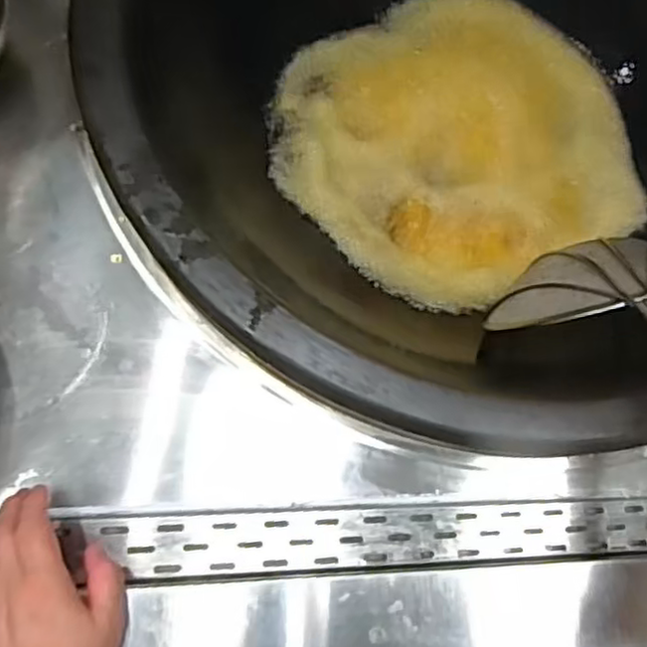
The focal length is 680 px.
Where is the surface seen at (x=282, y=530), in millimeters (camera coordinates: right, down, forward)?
(-28, 168, 574)

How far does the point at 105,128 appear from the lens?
613mm

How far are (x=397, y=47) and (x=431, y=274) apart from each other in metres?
0.323

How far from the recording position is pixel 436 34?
923 mm

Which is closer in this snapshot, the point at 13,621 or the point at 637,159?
the point at 13,621

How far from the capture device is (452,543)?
22.80 inches

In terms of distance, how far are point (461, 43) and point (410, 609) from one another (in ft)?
2.416

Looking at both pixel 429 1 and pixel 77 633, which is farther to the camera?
pixel 429 1

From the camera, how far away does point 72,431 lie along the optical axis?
0.608 meters

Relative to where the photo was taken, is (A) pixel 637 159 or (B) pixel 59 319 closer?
(B) pixel 59 319

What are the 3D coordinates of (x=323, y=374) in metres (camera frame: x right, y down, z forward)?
(0.005, 0.040, 0.556)

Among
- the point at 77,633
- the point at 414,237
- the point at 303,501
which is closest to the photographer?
the point at 77,633

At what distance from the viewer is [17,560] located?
48.0 cm

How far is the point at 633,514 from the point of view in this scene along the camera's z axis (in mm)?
592

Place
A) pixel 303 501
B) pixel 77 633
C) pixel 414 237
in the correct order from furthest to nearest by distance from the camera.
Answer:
pixel 414 237 → pixel 303 501 → pixel 77 633

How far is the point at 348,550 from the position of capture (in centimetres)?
56.8

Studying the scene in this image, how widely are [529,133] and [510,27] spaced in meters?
0.169

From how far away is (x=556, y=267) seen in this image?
2.251ft

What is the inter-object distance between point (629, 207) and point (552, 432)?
0.464 metres

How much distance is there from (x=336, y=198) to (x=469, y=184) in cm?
17.6

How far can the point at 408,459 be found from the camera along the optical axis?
0.593 metres

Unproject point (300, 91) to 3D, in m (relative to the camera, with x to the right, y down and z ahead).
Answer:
(-0.021, -0.292, 0.880)

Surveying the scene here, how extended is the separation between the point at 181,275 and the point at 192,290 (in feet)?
0.048
